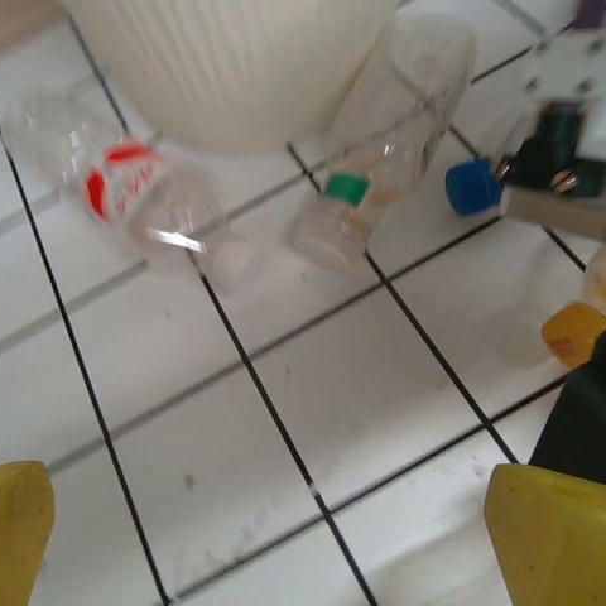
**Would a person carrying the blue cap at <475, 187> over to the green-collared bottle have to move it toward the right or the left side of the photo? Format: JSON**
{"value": "left"}

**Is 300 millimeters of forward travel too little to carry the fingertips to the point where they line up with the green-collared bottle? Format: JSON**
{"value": false}

